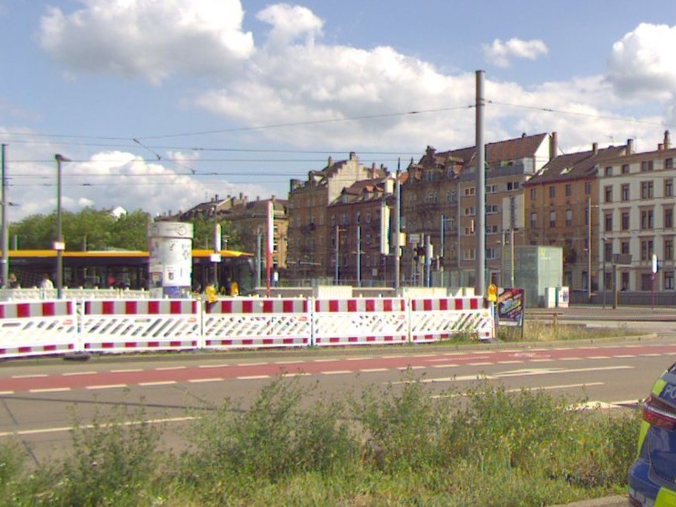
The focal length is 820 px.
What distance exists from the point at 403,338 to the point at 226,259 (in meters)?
23.0

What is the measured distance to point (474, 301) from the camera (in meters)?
18.7

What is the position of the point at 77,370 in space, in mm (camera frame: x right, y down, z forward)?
(-3890, 1726, 13552)

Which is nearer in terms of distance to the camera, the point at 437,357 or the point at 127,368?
the point at 127,368

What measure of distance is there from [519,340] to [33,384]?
10184 millimetres

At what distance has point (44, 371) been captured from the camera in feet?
43.9

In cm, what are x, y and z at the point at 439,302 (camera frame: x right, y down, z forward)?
(230, 106, 1834)

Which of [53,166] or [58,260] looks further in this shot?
[58,260]

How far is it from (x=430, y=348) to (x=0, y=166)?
27.6 meters

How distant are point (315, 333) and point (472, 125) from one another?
8.44 m

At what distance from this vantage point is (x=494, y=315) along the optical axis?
19.1m

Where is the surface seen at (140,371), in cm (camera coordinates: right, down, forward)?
(-294, 174, 1337)

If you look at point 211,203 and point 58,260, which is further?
point 58,260

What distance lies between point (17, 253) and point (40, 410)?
106 ft

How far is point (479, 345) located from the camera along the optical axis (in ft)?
55.7

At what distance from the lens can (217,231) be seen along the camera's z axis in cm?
3723

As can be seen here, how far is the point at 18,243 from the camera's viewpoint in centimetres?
4045

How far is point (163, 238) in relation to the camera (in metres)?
22.1

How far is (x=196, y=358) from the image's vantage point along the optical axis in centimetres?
1522

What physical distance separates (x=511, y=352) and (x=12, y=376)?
326 inches

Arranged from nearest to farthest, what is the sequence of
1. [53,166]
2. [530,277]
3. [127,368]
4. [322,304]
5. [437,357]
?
[127,368]
[437,357]
[322,304]
[53,166]
[530,277]

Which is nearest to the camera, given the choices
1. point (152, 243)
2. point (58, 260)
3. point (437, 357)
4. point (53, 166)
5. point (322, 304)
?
point (437, 357)

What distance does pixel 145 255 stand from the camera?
2224cm
